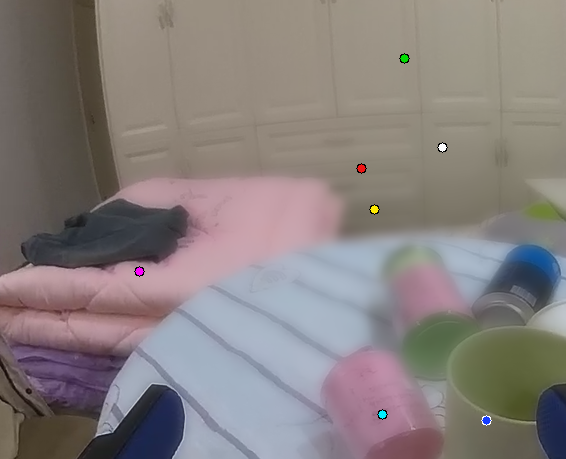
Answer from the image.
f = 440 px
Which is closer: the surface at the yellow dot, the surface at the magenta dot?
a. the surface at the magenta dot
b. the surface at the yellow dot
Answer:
a. the surface at the magenta dot
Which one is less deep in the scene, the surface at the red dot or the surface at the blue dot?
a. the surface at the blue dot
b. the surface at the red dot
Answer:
a. the surface at the blue dot
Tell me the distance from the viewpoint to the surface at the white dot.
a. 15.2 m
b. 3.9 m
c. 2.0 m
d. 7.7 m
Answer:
c. 2.0 m
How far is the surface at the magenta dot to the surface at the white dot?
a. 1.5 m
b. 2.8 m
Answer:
a. 1.5 m
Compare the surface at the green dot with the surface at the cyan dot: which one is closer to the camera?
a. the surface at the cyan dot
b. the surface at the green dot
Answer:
a. the surface at the cyan dot
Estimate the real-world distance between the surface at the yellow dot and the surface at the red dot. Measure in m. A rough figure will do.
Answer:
0.2 m
